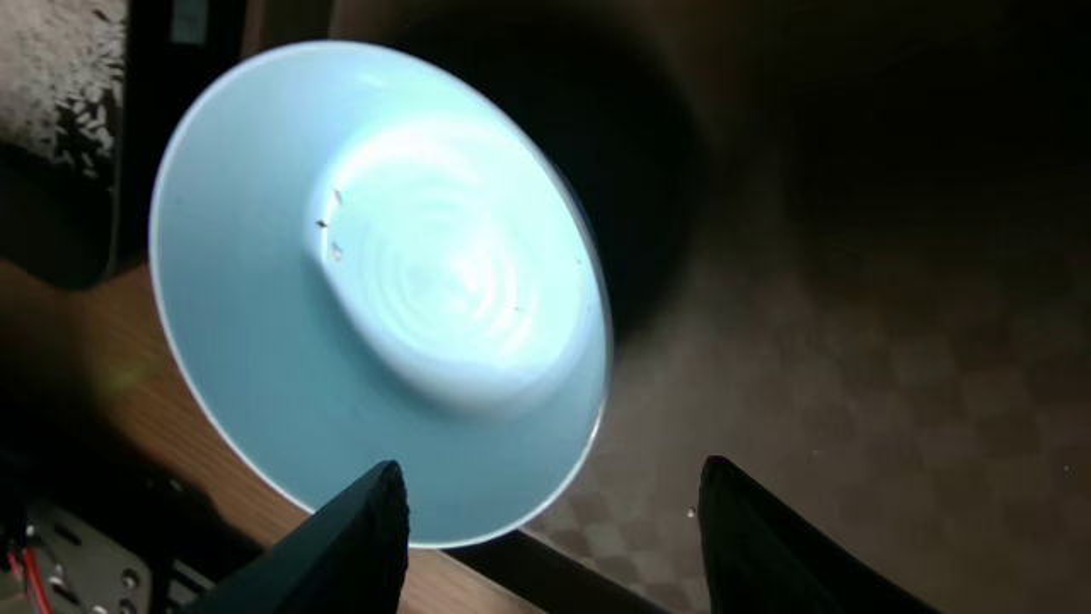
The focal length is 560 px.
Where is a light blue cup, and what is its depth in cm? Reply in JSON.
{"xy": [380, 295], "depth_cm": 17.4}
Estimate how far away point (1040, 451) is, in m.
0.133
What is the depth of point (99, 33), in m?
0.179
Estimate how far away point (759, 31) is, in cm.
12.5
